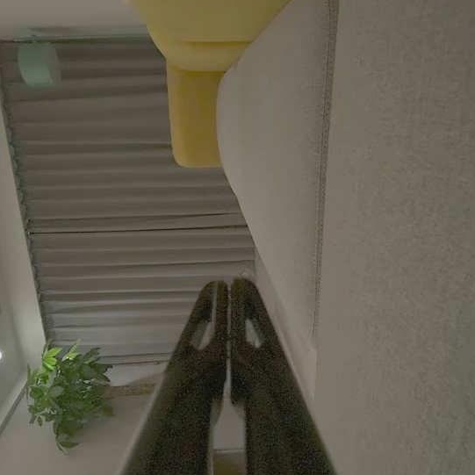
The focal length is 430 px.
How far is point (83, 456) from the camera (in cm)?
329.3
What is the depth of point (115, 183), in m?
3.80
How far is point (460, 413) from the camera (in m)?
0.19
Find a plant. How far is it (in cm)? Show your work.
Position in the image: (66, 388)
Edges: (31, 423), (100, 363)
Apparent size = sqrt((100 - 31)^2 + (423 - 363)^2) = 91 px
Physical size ≈ 70.7 cm
Distance from the camera = focal length * physical size / apparent size = 430 * 70.7 / 91 = 334.1 cm
